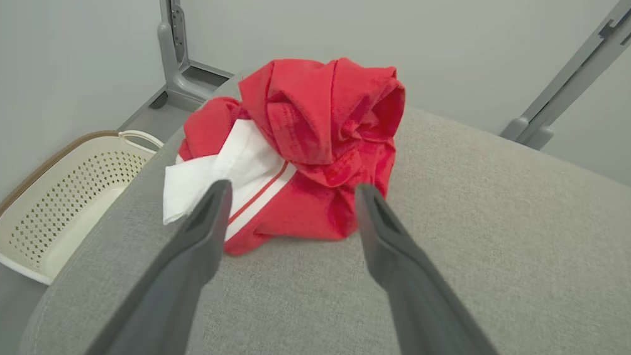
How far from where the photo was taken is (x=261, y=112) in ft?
0.793

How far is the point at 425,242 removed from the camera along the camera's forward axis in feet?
1.073

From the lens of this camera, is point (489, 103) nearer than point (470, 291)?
No

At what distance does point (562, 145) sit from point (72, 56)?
1158mm

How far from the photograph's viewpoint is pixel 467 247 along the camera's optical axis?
1.101ft

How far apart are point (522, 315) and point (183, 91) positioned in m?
0.874

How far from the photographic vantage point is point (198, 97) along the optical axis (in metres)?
0.836

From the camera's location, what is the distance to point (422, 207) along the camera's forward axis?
356 millimetres

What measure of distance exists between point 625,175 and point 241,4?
113.0 centimetres

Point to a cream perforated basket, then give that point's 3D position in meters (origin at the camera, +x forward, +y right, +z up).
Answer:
[70,204], at (0.557, -0.486, -0.054)

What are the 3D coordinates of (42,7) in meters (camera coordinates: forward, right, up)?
(0.413, -0.418, 0.263)

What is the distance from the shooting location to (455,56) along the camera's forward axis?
76.4 cm

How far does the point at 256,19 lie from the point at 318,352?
2.657 ft

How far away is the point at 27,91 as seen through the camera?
433 millimetres

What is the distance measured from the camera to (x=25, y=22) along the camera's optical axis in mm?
395

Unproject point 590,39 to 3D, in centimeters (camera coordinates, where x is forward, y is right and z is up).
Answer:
(67.9, 58.1, 29.2)

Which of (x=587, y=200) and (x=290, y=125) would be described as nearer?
(x=290, y=125)

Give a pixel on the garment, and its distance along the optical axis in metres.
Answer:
(308, 153), 0.246 metres

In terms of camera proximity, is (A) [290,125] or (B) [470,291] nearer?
(A) [290,125]
